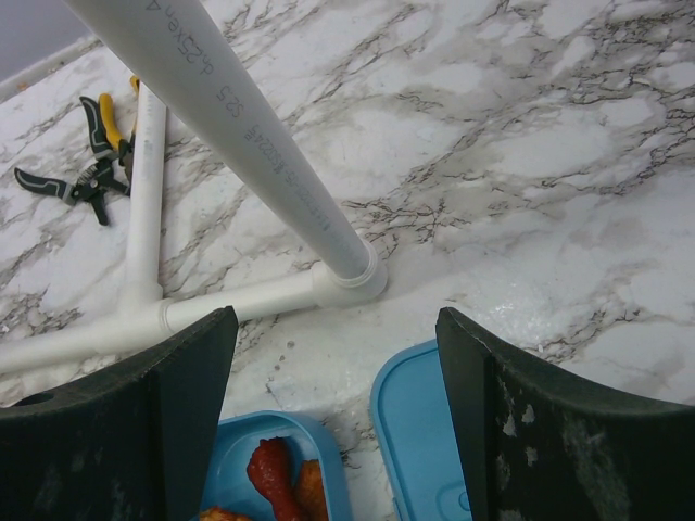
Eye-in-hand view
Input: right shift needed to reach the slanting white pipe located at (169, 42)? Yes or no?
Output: No.
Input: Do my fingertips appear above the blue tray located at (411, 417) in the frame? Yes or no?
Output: Yes.
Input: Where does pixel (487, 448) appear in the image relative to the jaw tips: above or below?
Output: Below.
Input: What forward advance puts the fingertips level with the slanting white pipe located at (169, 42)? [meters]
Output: 0.022
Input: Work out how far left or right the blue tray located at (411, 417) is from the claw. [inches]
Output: right 1.7
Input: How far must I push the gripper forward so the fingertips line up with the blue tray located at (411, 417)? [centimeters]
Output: 1.7
